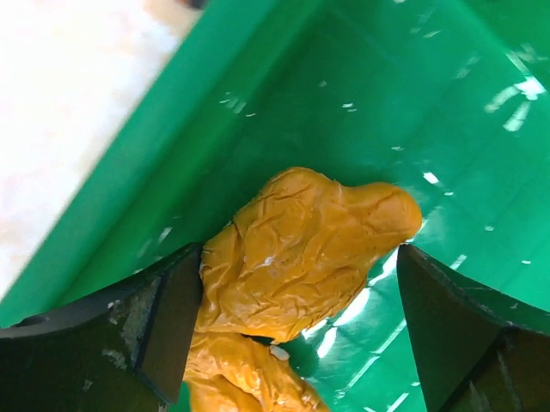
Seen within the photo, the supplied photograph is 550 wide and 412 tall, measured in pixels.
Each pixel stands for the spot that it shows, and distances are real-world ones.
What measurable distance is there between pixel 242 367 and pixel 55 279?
75 mm

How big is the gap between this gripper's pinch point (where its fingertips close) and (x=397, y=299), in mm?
53

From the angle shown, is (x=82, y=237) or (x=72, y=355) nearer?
(x=72, y=355)

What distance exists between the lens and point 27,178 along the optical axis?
150mm

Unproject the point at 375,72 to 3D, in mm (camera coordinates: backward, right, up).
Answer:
(-140, 39, 51)

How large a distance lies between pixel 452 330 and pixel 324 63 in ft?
0.332

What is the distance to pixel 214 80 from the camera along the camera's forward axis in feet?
0.263

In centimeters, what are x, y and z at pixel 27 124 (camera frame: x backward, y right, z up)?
(-14.5, -9.3, 3.1)

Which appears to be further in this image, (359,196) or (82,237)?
(359,196)

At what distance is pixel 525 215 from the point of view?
156 millimetres

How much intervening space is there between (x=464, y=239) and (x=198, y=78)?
0.437ft

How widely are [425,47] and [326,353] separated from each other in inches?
5.37

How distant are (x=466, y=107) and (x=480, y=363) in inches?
4.16

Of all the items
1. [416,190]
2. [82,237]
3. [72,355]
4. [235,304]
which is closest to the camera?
[72,355]

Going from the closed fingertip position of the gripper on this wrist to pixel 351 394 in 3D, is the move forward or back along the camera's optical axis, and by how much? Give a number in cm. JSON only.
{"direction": "forward", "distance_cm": 2.5}

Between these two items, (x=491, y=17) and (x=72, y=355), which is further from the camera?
(x=491, y=17)

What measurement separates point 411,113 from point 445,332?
0.086m

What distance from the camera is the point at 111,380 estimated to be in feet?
0.256

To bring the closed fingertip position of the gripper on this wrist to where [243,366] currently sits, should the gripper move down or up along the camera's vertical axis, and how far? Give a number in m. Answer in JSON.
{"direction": "down", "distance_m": 0.040}

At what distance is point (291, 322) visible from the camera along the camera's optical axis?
0.128 metres

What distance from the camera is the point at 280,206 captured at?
4.93 inches

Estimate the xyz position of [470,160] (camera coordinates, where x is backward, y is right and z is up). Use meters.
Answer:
(-0.150, 0.082, 0.019)

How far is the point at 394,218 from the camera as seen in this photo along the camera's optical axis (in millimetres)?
126

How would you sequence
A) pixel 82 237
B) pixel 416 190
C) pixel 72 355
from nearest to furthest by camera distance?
pixel 72 355 < pixel 82 237 < pixel 416 190

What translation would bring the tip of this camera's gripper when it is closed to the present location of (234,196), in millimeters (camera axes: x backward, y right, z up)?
(-1, -26, 23)

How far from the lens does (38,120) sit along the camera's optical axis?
0.145 m

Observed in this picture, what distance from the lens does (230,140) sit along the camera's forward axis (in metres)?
0.143
